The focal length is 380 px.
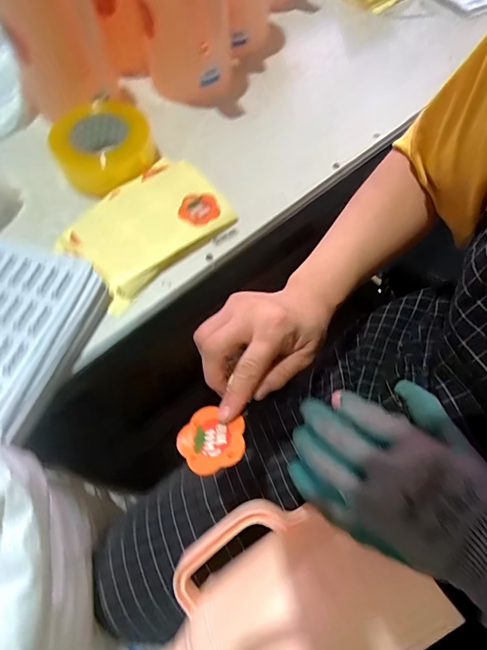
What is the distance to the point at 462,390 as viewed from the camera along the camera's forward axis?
0.312 meters

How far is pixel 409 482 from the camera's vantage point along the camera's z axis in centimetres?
24.3

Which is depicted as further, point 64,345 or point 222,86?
point 222,86

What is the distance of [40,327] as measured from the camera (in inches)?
16.20

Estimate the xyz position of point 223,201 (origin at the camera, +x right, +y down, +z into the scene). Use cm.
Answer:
(-2.8, -16.7, 53.6)

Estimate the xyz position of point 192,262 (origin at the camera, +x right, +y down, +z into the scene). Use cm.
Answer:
(-6.6, -7.9, 50.0)

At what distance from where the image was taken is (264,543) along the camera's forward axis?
0.323 metres

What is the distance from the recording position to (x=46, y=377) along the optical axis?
40.3cm

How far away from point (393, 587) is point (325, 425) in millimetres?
127

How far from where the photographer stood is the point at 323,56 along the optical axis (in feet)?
2.225

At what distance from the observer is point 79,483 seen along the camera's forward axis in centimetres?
47.2

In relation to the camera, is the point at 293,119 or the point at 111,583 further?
the point at 293,119

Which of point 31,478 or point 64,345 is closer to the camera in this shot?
point 31,478

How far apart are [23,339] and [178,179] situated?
294 millimetres

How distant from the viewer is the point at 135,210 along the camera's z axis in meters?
0.515

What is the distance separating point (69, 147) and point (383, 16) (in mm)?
632

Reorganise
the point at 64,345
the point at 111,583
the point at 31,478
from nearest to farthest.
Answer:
1. the point at 31,478
2. the point at 111,583
3. the point at 64,345

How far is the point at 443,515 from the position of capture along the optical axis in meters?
0.233

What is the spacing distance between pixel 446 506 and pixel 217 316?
218 millimetres

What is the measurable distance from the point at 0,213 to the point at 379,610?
631 millimetres

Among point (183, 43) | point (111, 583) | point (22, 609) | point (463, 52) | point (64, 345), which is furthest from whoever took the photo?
point (463, 52)

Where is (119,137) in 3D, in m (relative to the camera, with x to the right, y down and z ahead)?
(-0.189, -0.281, 0.599)

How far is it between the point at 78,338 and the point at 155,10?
18.53 inches
